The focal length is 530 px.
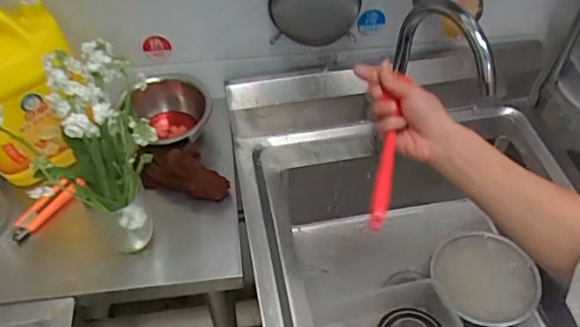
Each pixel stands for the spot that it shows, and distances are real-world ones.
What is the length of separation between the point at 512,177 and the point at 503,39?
56.3 cm

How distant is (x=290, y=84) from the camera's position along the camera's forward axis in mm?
932

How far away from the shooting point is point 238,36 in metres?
1.065

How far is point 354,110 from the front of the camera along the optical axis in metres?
0.985

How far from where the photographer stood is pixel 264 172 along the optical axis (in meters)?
0.967

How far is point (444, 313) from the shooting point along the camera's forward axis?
3.010 feet

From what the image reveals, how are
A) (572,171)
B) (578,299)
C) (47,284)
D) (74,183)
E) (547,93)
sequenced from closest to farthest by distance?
(578,299), (74,183), (47,284), (547,93), (572,171)

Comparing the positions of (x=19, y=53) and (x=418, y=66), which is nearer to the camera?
(x=19, y=53)

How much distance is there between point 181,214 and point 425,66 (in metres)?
0.495

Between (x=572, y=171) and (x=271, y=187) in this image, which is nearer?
(x=271, y=187)

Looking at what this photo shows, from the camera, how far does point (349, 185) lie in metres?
1.018

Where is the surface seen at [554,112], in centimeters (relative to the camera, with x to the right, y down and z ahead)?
(50.7, -9.7, 102.5)

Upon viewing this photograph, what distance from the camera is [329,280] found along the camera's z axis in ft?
3.265

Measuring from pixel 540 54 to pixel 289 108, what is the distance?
0.468m

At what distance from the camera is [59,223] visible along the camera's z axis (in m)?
0.852

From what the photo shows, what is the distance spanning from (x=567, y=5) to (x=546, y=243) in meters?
0.586

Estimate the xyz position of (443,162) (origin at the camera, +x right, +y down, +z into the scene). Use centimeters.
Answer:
(17.3, -0.1, 59.9)

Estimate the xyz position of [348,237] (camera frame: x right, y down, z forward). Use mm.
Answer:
(119, 150, 1067)

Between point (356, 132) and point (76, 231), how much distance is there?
1.714ft

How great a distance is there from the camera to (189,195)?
88.3 cm

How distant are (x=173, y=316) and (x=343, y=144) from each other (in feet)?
2.534

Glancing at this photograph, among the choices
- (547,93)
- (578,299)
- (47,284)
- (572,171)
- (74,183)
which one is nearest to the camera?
(578,299)
